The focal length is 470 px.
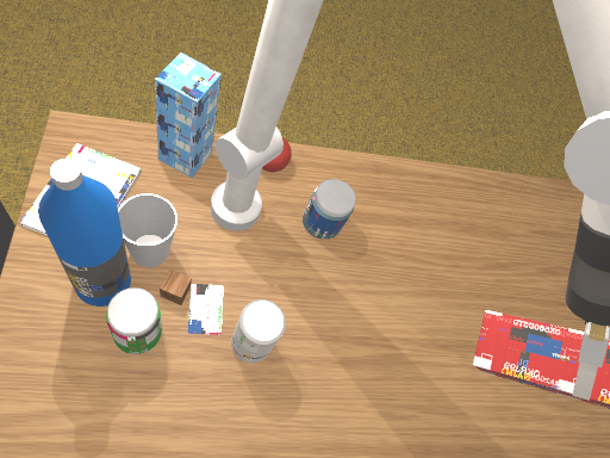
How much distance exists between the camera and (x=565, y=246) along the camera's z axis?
40.64 inches

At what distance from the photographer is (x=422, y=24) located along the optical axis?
8.005 feet

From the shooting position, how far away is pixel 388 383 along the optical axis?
0.793m

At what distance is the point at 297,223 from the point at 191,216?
0.646 ft

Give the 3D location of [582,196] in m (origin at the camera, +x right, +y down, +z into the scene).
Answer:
(0.626, -0.074, 1.117)

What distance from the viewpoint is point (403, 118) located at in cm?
209.1

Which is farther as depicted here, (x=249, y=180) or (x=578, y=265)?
(x=249, y=180)

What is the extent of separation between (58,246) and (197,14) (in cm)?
181.8

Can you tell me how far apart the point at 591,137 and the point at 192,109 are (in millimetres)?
554

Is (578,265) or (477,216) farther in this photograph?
(477,216)

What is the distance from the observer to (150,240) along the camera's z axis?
2.634ft

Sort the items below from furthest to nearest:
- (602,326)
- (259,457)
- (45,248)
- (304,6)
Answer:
(45,248) → (259,457) → (304,6) → (602,326)

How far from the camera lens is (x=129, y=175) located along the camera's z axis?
0.844m

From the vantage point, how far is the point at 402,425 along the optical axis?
76.5 centimetres

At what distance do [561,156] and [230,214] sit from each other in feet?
6.277

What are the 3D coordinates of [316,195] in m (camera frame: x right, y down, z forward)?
(0.018, -0.058, 0.822)

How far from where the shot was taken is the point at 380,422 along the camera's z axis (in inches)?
29.86
